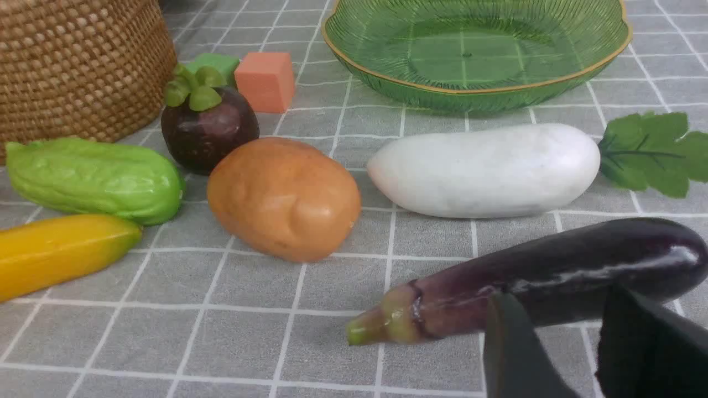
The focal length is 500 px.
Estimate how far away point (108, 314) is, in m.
0.278
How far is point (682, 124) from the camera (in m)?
0.286
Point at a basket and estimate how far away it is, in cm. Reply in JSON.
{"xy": [89, 58], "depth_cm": 35.2}
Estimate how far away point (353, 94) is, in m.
0.421
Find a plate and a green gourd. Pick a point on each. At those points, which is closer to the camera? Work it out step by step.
Plate: pixel (453, 56), depth ≈ 46.7 cm
Green gourd: pixel (74, 174), depth ≈ 30.0 cm
Compare the depths: 30.0 < 46.7
Closer: green gourd
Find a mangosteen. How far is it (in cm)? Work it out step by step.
Location: (210, 122)
Edges: (165, 140), (234, 89)
Apparent size = √((234 − 165)² + (140 − 89)²) = 86 px
Actual size ≈ 5.7 cm
Depth = focal length × actual size / apparent size = 500 × 5.7 / 86 = 33.1 cm
